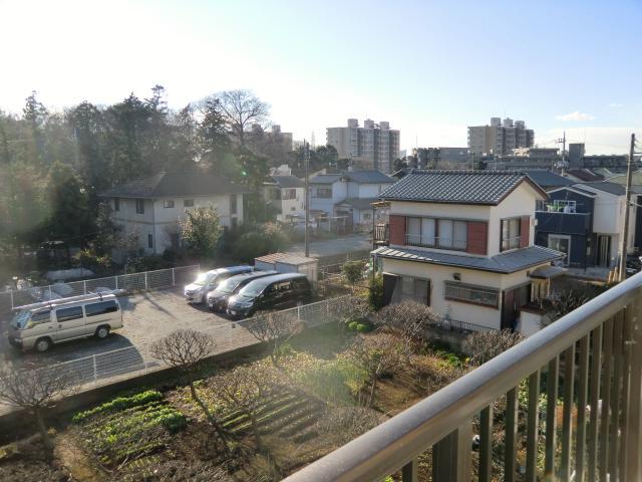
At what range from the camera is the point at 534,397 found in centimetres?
95

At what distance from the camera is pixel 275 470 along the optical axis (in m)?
6.43

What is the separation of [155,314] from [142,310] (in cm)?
61

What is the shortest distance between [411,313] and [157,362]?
16.7ft

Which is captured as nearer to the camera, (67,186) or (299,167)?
(67,186)

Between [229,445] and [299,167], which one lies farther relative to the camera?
[299,167]

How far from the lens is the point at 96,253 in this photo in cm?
1878

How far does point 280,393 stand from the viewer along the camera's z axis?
27.6 feet

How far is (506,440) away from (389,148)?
7528cm

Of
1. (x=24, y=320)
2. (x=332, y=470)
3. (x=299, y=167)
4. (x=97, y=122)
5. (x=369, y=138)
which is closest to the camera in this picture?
(x=332, y=470)

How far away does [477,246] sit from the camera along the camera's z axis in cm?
1270

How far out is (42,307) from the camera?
11180 millimetres

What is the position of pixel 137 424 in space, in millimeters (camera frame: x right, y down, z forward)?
(-2676, 2676, 7840)

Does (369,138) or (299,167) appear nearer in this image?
(299,167)

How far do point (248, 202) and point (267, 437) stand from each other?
19171 millimetres

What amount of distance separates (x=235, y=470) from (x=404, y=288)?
7.81 metres

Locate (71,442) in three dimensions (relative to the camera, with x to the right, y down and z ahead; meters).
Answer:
(-3.49, 2.81, 7.50)

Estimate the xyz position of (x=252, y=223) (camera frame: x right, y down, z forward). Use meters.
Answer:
(-2.94, -0.75, 22.92)

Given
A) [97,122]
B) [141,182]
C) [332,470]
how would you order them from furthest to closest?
[97,122] → [141,182] → [332,470]

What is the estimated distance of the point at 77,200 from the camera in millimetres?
18734

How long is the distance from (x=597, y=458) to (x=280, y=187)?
92.5 ft

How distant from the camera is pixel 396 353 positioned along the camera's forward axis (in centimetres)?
903

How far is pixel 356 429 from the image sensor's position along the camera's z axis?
6.34m
